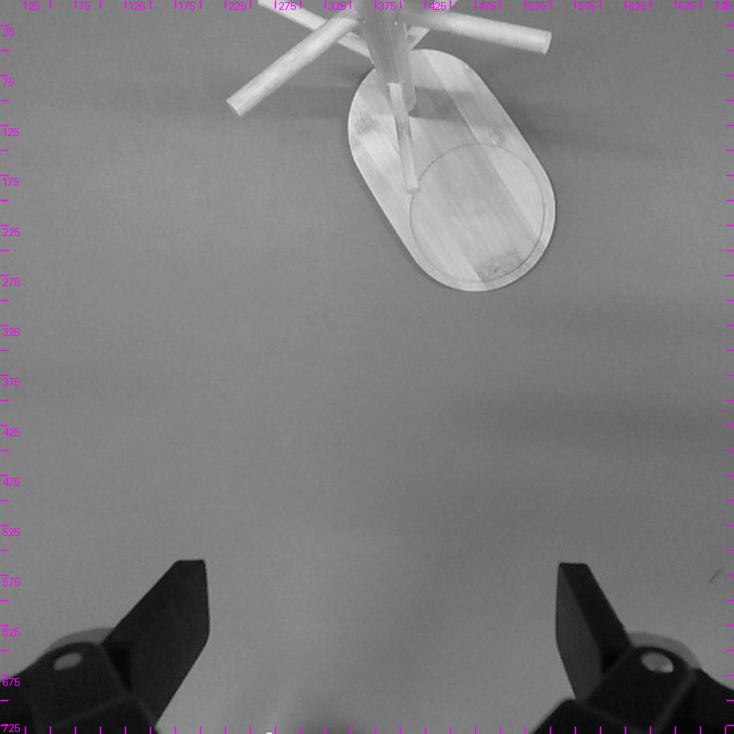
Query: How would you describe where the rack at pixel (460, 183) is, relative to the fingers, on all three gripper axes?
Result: 1.8 in to the right / 7.8 in up / 14.9 in forward
